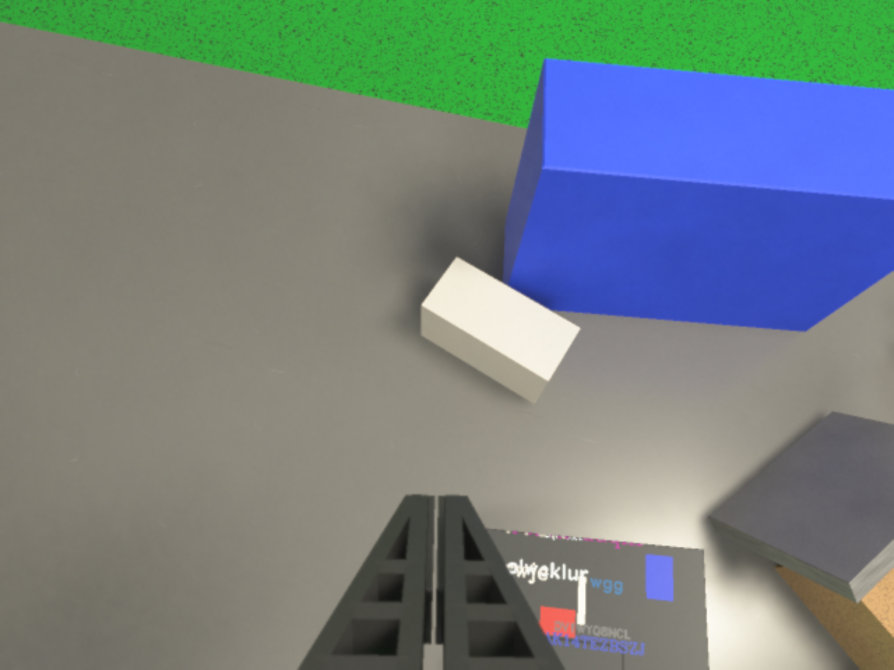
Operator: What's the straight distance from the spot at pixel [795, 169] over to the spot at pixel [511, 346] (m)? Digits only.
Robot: 0.135
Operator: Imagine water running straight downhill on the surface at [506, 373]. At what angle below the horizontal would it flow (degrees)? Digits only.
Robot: 90
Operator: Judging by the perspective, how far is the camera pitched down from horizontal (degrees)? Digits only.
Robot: 67
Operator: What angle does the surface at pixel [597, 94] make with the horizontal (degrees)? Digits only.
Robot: 0
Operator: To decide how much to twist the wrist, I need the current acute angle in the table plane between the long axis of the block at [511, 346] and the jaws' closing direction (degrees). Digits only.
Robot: 32
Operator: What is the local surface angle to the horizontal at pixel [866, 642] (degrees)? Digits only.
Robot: 90
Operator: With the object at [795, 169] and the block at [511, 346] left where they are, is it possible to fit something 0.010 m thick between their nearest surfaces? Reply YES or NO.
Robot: NO
